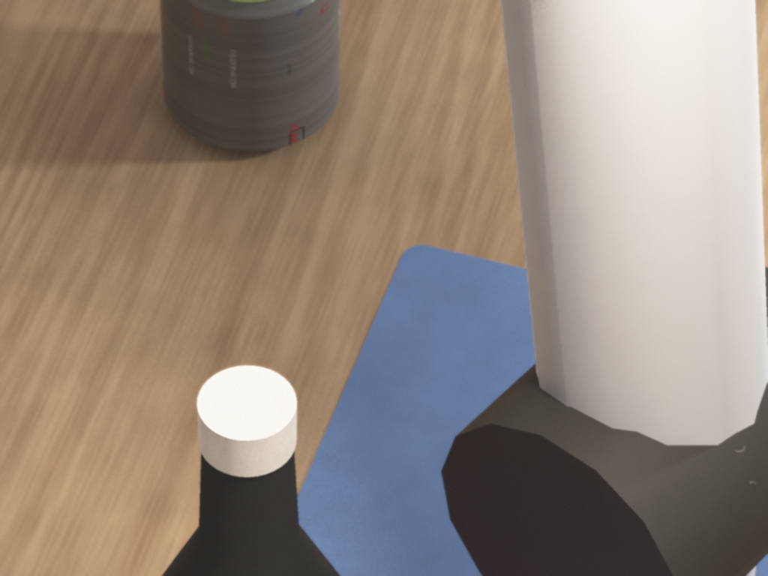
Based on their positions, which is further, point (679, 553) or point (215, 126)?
point (215, 126)

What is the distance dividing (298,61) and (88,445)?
0.20 m

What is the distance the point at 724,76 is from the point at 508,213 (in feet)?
1.62

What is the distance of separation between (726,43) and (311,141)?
1.780ft

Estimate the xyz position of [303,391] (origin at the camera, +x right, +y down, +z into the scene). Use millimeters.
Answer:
(-34, 43, 1463)

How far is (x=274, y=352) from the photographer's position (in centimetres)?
147.8

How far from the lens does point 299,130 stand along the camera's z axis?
1551 mm

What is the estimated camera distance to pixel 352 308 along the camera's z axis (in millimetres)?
1496

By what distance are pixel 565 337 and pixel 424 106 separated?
47.9 centimetres

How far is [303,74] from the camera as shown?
1.53 m

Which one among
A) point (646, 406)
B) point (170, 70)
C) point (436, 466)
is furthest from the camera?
point (170, 70)

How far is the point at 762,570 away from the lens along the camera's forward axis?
1.40 metres

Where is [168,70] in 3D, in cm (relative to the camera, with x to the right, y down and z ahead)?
(-9.5, -9.6, 154.8)

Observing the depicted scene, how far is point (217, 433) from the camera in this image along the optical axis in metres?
1.05

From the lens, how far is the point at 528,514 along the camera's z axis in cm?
115.7

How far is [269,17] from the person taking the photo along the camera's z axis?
1.49m

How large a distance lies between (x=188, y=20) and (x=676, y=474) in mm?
455

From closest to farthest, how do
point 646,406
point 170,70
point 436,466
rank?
point 646,406, point 436,466, point 170,70

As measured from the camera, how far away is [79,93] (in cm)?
158.3

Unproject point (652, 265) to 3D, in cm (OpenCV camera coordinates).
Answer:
(8.3, -0.7, 107.9)

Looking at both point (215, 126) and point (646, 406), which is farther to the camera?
point (215, 126)

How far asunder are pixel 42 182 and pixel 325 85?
0.434ft
